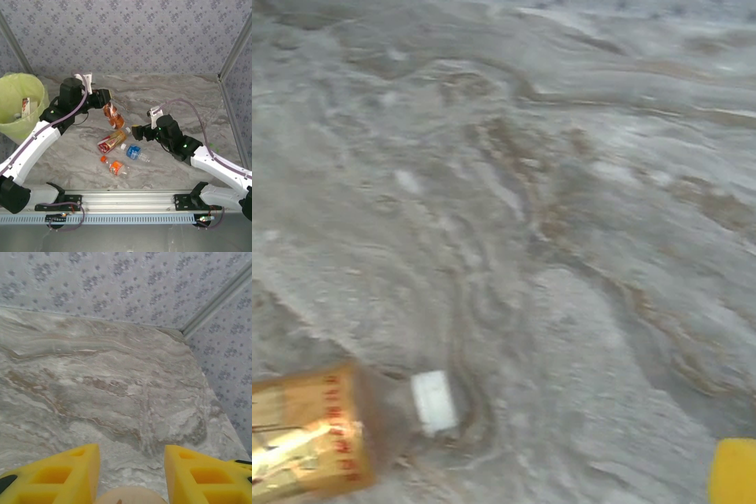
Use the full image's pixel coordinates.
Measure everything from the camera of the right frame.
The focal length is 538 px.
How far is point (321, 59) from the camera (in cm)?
55.0
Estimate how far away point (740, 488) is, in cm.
8.5
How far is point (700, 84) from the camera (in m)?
0.428
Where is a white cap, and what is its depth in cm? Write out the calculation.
Location: (435, 401)
Endpoints: (426, 372), (441, 430)
Size in the image = sqrt((441 - 426)^2 + (430 - 372)^2) = 60 px
Physical size: about 3.0 cm
Distance = focal length * physical size / size in the image = 538 * 3.0 / 60 = 26.9 cm
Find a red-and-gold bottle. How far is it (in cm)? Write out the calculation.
Location: (262, 452)
Endpoints: (259, 383), (286, 501)
Size in the image = sqrt((286 - 259)^2 + (501 - 383)^2) = 121 px
Physical size: about 5.7 cm
Distance = focal length * physical size / size in the image = 538 * 5.7 / 121 = 25.3 cm
